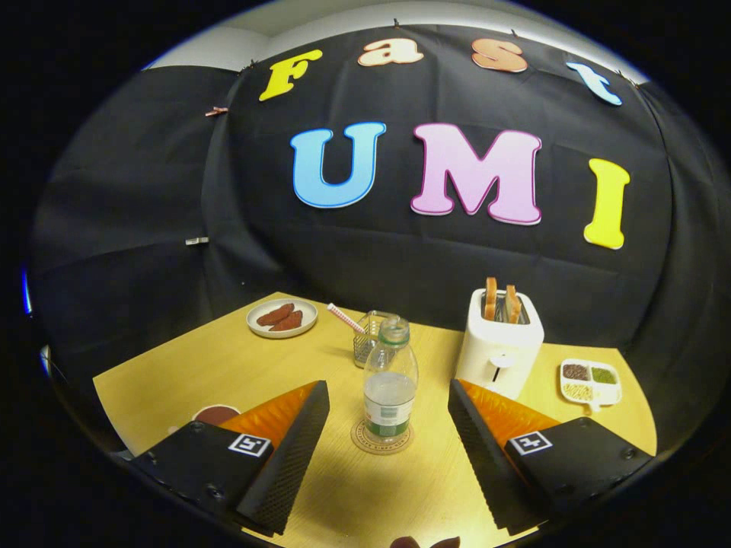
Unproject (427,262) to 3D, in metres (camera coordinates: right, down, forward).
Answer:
(0.159, -0.036, 0.630)

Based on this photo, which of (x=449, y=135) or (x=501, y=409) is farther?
(x=449, y=135)

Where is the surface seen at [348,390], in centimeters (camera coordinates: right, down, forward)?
(-3.4, 22.6, 38.5)

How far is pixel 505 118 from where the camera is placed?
0.440 meters

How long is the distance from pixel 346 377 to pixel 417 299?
33.9 cm

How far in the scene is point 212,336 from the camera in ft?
1.792

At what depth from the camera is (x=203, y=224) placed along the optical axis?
906 mm

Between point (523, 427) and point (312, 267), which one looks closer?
point (523, 427)

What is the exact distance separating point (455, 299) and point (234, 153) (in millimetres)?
1048

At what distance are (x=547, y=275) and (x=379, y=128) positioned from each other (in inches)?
24.99

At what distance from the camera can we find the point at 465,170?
52.6 centimetres

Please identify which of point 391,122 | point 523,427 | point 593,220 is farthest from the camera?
point 391,122

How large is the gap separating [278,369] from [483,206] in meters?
0.613

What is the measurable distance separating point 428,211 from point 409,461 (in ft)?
1.937

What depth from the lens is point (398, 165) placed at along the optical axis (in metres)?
0.592

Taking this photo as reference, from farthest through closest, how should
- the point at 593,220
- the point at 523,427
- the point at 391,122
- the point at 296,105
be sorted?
the point at 296,105 > the point at 391,122 > the point at 593,220 > the point at 523,427

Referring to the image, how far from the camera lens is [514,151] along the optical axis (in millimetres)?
460

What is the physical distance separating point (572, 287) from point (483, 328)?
417 mm

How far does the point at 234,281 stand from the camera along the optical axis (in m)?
0.982

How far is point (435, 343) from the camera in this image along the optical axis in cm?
51.5

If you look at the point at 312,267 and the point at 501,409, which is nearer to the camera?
the point at 501,409

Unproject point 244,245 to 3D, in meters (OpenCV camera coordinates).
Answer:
(-0.481, -0.133, 0.908)

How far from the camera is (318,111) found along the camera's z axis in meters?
0.637
